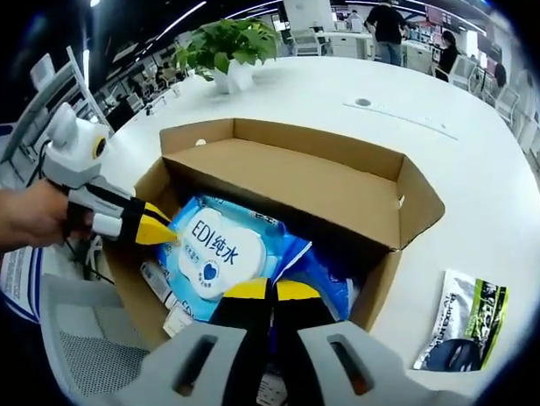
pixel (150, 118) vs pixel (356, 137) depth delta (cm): 49.4
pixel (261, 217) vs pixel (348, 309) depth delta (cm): 4.0
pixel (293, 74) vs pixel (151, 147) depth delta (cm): 8.0
